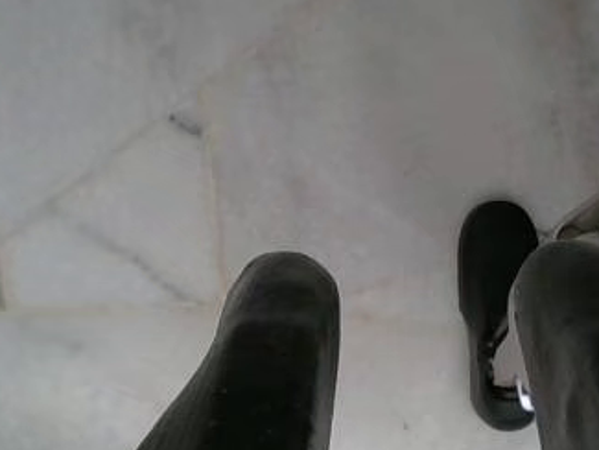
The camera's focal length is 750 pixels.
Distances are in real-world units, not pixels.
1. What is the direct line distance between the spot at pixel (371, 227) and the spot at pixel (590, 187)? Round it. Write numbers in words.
nineteen centimetres
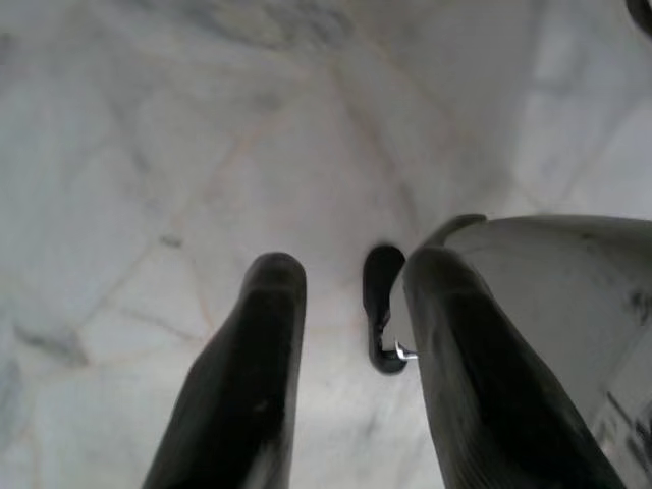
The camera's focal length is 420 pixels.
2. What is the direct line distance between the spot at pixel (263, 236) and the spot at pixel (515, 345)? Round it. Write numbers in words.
fifty-six centimetres
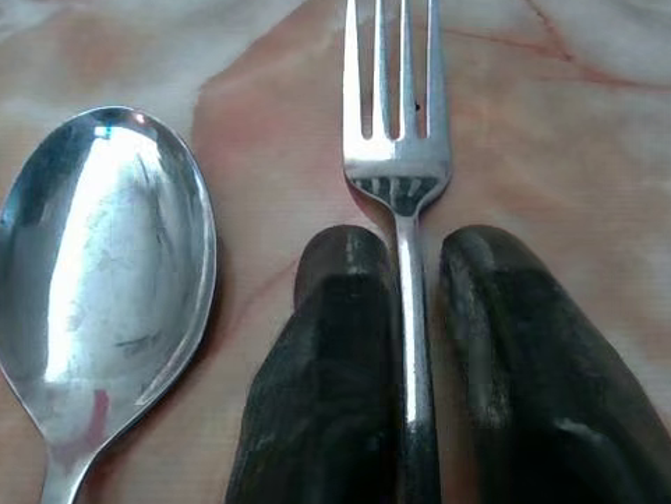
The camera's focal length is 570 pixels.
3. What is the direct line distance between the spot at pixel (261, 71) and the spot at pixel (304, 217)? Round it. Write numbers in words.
five centimetres
